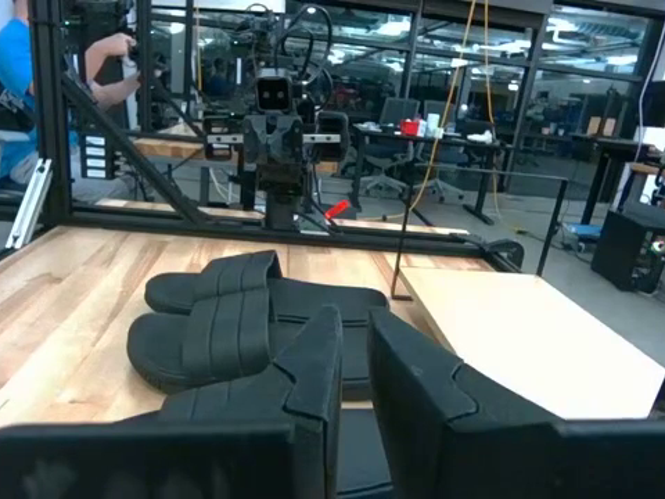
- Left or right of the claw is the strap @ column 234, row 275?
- left
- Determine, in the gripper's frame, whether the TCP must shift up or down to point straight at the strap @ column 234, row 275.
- down
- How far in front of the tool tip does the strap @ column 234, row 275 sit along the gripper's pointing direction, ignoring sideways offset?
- about 0.34 m
